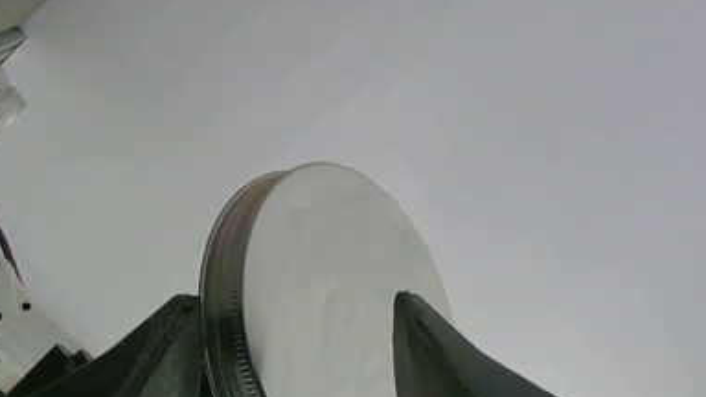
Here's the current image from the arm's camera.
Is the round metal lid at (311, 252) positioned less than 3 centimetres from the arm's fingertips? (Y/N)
Y
